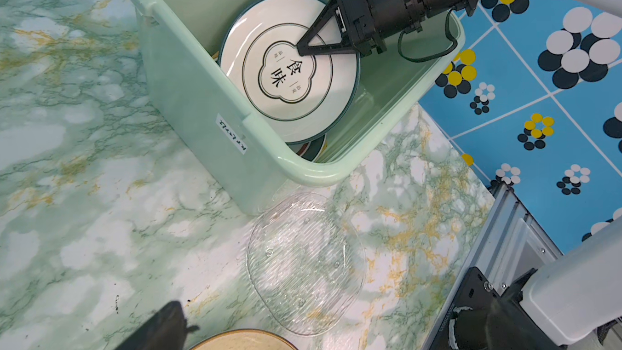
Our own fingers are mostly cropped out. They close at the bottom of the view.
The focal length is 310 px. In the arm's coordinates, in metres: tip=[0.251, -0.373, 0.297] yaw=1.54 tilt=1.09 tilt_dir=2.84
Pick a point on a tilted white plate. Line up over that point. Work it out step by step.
Tilted white plate: at (294, 98)
Going straight down, the gripper lands at: (205, 339)
Error right in the image ≈ 0.048 m
Error up in the image ≈ 0.241 m
Image right, in the arm's axes = (cos(yaw), sin(yaw)) = (cos(1.54), sin(1.54)) = (0.031, 1.000)
Image up, in the arm's axes = (-sin(yaw), cos(yaw)) = (-1.000, 0.031)
Move = error right · image right + error up · image up = 0.048 · (0.031, 1.000) + 0.241 · (-1.000, 0.031) = (-0.240, 0.055) m
Target = tip + move = (0.251, -0.373) + (-0.240, 0.055) = (0.011, -0.318) m
Length of the move = √((-0.240)² + 0.055²) = 0.246 m
Already lined up (within 0.02 m)? 0.246 ≥ 0.02, so no
